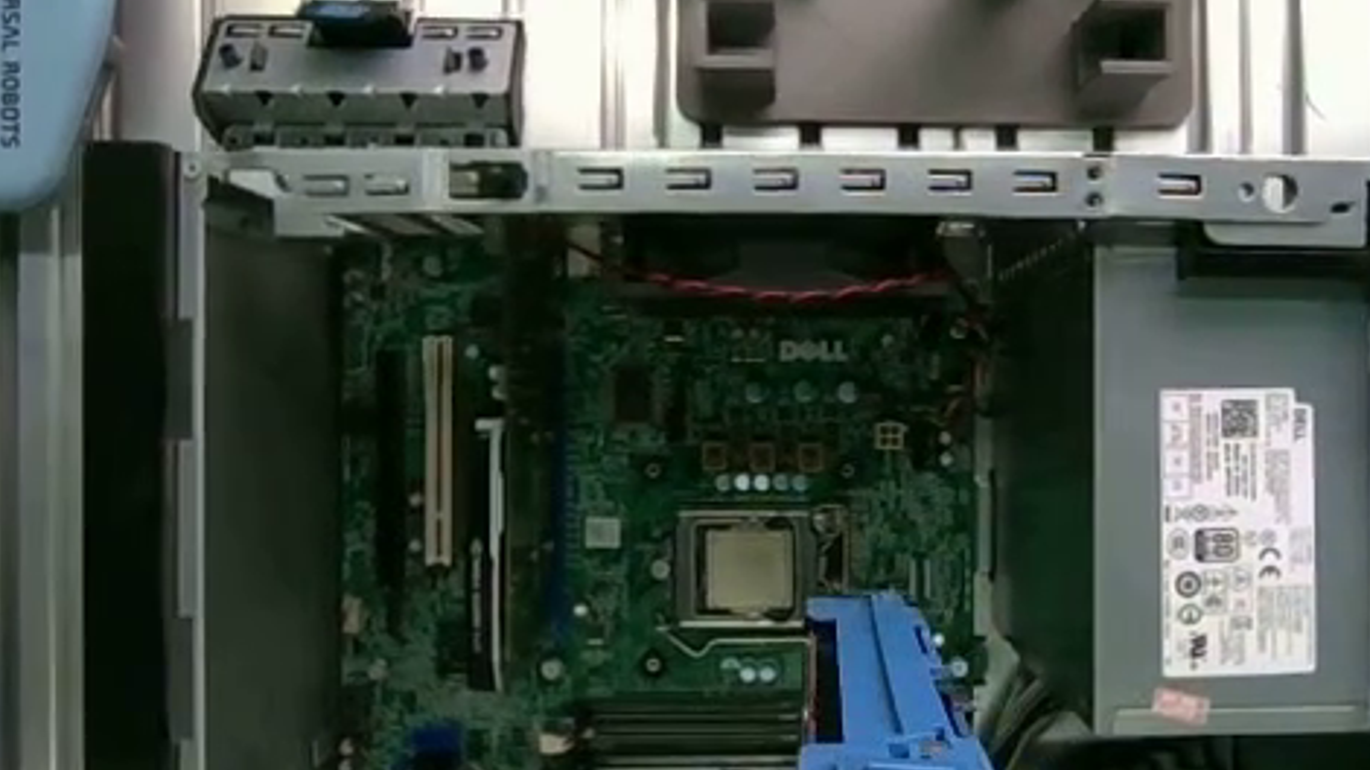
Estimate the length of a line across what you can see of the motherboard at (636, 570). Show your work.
Real size ≈ 24.2 cm
Endpoints: (342, 570), (975, 570)
Size in the image = 975 - 342 = 633 px
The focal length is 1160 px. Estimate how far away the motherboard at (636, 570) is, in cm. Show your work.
Depth = focal length · real size / size in the image = 1160 · 24.2 / 633 = 44.3 cm
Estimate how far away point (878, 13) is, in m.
0.456
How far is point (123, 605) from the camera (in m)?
0.284
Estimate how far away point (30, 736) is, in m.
0.451
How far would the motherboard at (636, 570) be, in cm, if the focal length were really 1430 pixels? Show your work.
Depth = focal length · real size / size in the image = 1430 · 24.2 / 633 = 54.7 cm
